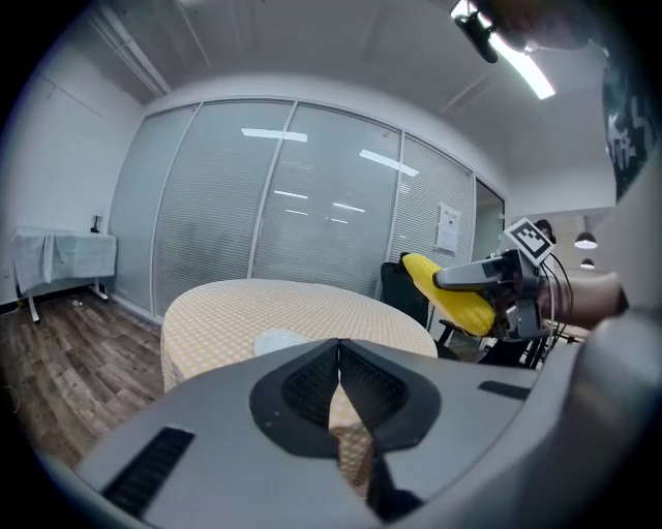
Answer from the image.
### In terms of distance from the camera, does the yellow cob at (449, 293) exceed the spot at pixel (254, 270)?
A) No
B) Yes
A) No

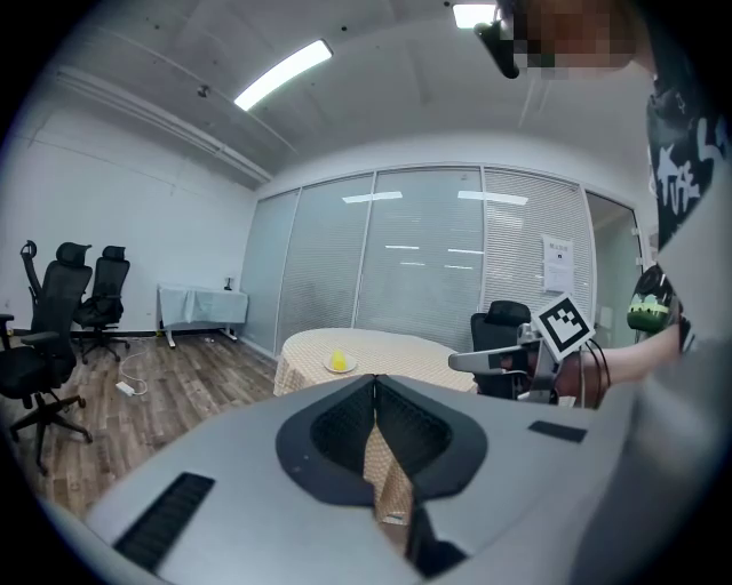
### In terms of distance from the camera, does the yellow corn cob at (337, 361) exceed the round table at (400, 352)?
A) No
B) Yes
A) No

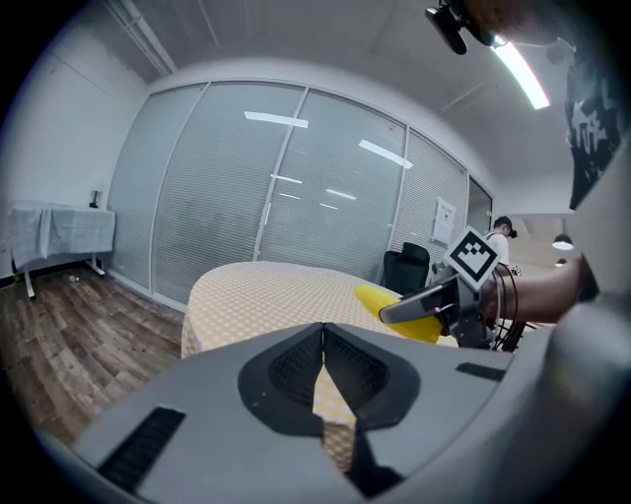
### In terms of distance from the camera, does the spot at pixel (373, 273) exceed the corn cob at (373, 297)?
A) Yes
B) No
A) Yes

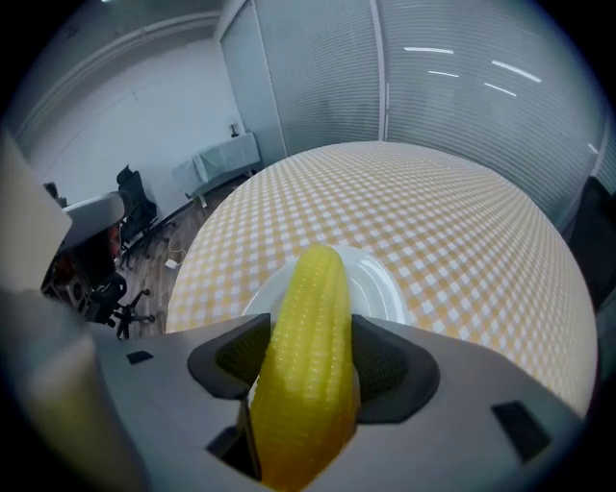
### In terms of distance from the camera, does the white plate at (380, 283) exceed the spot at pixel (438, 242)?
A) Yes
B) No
B) No

